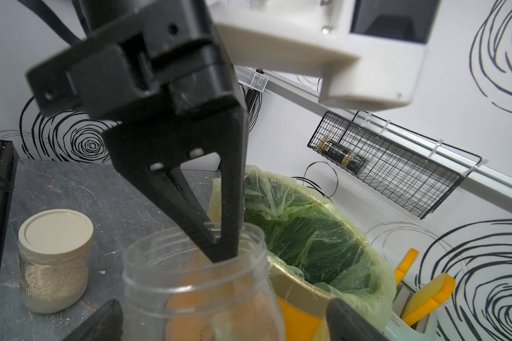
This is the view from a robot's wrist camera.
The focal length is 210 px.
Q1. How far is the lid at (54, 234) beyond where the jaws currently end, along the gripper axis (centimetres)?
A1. ~16 cm

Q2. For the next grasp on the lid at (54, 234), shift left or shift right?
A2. Left

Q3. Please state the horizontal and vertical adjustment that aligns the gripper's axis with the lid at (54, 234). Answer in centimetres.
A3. Left: 23 cm, down: 9 cm

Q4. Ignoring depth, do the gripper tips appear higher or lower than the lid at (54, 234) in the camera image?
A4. Lower

